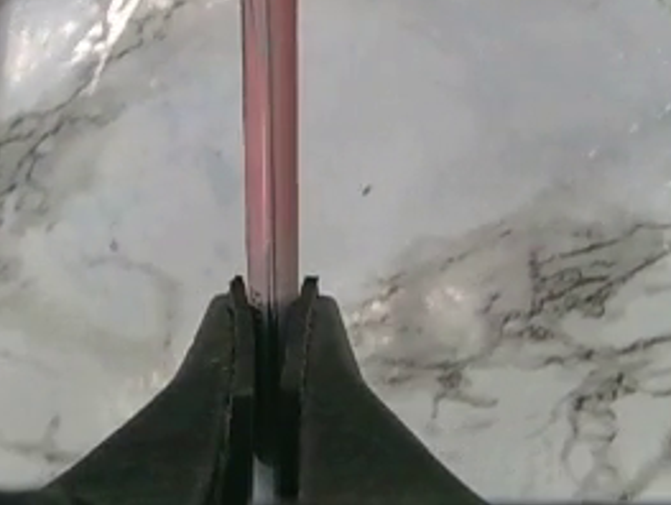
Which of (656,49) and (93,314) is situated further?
(93,314)

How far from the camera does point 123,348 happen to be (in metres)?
0.252

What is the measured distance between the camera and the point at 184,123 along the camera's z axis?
23.1cm

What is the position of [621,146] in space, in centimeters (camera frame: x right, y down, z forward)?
(6.1, -2.3, 21.4)

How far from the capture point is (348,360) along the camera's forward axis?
0.120 metres

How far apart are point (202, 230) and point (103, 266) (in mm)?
28

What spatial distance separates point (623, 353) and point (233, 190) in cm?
9.7

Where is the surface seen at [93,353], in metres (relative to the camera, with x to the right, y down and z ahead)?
(-0.061, 0.025, 0.254)

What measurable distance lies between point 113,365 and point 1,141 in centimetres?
6.2

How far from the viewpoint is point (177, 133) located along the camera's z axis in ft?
0.762

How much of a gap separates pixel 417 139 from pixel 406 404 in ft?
0.211

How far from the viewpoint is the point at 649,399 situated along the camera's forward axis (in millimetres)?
230

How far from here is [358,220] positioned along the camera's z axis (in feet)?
0.756

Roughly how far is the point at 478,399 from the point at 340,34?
91mm

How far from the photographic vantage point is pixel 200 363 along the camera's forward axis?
0.118m

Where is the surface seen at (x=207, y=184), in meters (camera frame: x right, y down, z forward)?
(-0.030, -0.016, 0.235)

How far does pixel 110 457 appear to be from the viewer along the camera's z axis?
0.090 metres

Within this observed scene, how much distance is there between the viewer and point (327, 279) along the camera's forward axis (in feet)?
0.775

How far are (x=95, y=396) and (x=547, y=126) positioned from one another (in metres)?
0.132

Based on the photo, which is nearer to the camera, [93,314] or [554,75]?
[554,75]
